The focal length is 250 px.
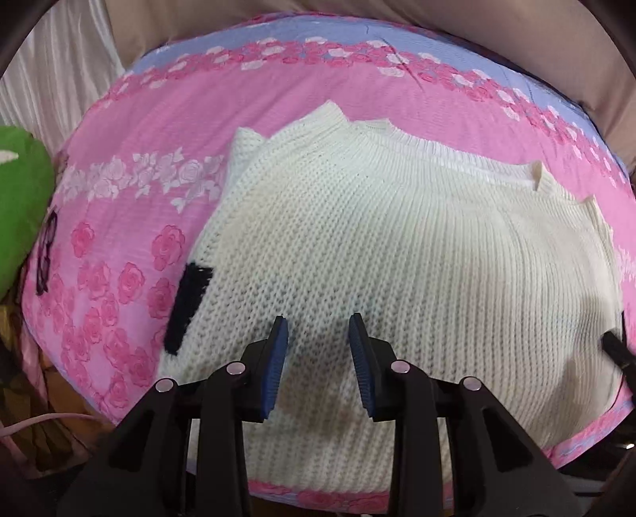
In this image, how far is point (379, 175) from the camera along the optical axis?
0.522 feet

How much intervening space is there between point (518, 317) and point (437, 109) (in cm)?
23.3

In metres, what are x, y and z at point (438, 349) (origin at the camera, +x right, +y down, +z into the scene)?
(0.063, 0.047, 0.109)

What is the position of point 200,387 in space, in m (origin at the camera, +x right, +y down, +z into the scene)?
(-0.041, 0.045, 0.070)

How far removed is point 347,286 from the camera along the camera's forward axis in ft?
0.41

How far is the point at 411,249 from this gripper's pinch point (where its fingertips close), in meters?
0.07

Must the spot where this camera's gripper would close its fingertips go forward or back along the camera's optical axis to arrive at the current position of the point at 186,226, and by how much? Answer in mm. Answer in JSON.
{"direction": "forward", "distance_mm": 45}

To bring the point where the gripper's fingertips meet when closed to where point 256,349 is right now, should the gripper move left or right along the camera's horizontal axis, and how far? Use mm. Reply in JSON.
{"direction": "left", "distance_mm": 23}

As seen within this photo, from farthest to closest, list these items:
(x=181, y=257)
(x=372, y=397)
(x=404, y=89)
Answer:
1. (x=404, y=89)
2. (x=181, y=257)
3. (x=372, y=397)

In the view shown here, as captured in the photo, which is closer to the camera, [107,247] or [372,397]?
[372,397]

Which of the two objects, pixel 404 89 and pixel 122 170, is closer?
pixel 122 170

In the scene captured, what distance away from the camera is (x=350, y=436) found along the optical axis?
3.79 inches

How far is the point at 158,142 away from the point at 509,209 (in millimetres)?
356

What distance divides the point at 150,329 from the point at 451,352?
0.664 feet

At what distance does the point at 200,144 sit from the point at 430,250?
22.4 cm

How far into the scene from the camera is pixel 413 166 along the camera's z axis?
170 mm

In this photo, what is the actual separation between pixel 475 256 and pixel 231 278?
0.459 feet

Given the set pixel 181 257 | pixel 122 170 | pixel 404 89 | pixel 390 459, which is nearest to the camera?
pixel 390 459

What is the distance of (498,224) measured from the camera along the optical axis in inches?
5.51

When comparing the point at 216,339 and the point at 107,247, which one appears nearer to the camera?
the point at 216,339

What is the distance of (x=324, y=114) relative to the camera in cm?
16.2

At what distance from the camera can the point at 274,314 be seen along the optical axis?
11.6 cm

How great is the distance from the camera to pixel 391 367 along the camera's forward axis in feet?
0.24

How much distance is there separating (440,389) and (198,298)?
0.11m

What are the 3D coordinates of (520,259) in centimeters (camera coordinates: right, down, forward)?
(13.7, 0.1, 12.2)

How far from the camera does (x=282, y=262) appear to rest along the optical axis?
0.13m

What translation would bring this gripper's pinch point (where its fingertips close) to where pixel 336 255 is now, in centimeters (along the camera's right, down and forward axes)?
(1.0, -3.7, 0.0)
